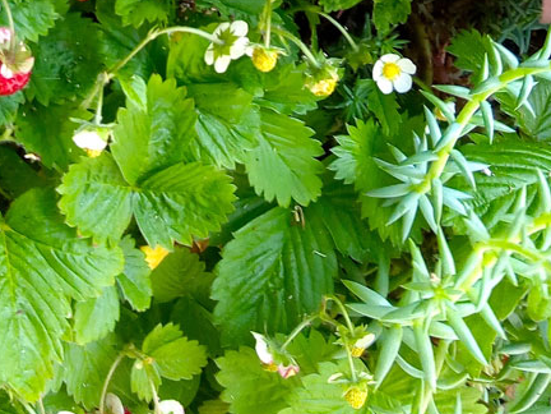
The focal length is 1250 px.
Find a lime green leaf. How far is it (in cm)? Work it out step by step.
Location: (32, 290)
Opposite edges: (4, 382), (50, 191)
Apparent size = sqrt((50 - 4)**2 + (382 - 191)**2) = 196 px
Real size ~ 5.1 cm
Depth = focal length * real size / apparent size = 1250 * 5.1 / 196 = 32.5 cm
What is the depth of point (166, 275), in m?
0.376
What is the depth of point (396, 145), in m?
0.365
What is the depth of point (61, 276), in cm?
32.8
